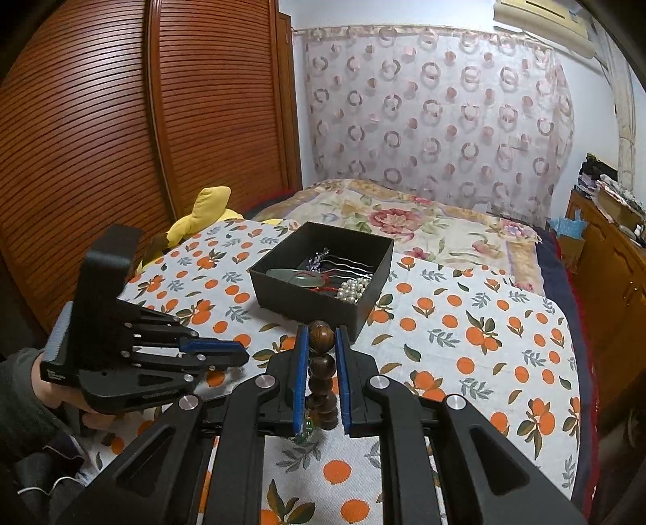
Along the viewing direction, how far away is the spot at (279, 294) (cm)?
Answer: 26.3 centimetres.
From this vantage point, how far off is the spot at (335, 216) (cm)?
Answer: 113.0 centimetres.
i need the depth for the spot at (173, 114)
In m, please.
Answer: 0.654 metres.
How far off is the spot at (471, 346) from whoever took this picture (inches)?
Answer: 9.0 inches.
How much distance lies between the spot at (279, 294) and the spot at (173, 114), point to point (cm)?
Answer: 87.6 centimetres.
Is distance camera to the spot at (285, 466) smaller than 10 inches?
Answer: Yep.
